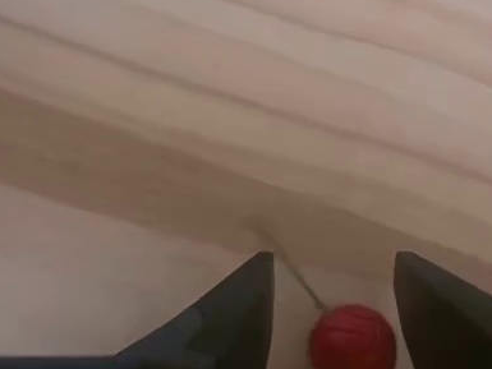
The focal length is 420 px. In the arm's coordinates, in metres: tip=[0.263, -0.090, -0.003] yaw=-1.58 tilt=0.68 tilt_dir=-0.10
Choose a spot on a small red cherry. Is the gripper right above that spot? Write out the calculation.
Small red cherry: at (352, 347)
Where the gripper would land: (332, 270)
Error right in the image ≈ 0.003 m
Error up in the image ≈ -0.021 m
Image right, in the arm's axes = (cos(yaw), sin(yaw)) = (cos(-1.58), sin(-1.58)) = (-0.009, -1.000)
Image up, in the arm's axes = (-sin(yaw), cos(yaw)) = (1.000, -0.009)
Move = error right × image right + error up × image up = 0.003 × (-0.009, -1.000) + (-0.021) × (1.000, -0.009) = (-0.021, -0.003) m
New position = tip + move = (0.263, -0.090) + (-0.021, -0.003) = (0.242, -0.093) m
Distance to move = √((-0.021)² + (-0.003)²) = 0.021 m
Lined up (within 0.02 m)? 0.021 ≥ 0.02, so no
